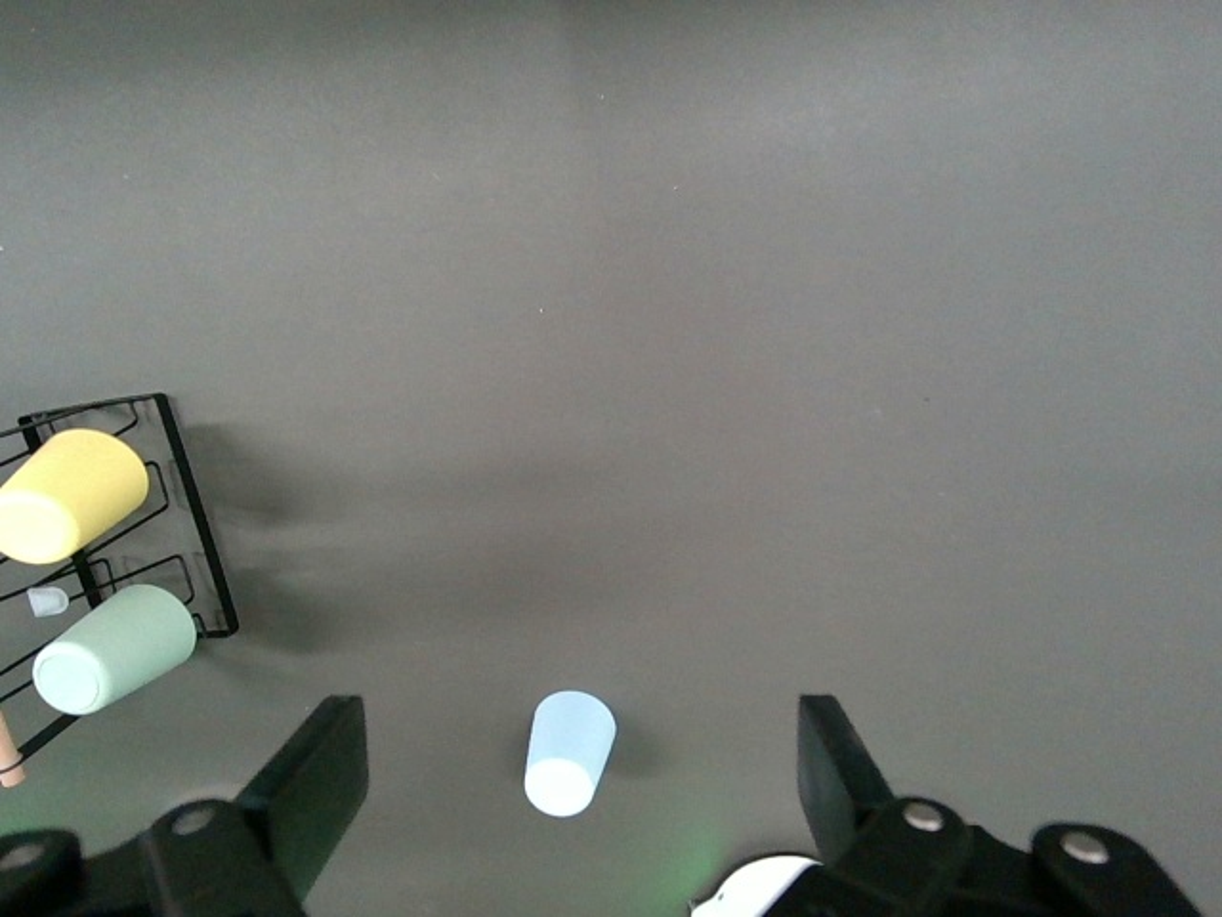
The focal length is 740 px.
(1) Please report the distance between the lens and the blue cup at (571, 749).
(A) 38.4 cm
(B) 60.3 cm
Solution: (B) 60.3 cm
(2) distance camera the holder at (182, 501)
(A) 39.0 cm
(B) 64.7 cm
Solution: (B) 64.7 cm
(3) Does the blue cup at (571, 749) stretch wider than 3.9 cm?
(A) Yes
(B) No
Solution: (A) Yes
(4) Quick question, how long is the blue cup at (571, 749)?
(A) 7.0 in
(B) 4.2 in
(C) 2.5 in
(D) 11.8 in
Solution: (B) 4.2 in
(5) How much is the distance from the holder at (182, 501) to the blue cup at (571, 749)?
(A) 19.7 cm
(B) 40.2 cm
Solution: (B) 40.2 cm
